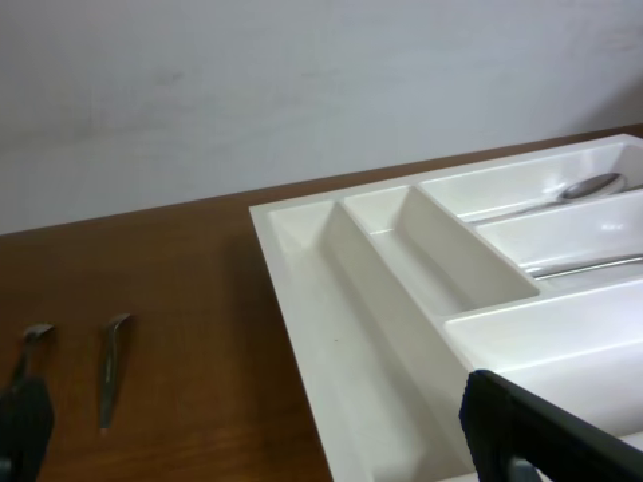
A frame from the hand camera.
from the fingertips, is the metal spoon at (x=567, y=269) under 20 centimetres away
=> no
The white cutlery tray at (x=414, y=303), left or right of the fingertips, and how much? Answer in cm. Roughly is fine. Say it as you would aloud.
=> ten centimetres to the right
The white cutlery tray: how far in front of the fingers, along the direction the hand points? Answer in cm. Roughly is fine. Say it as you would aloud.
=> eighteen centimetres
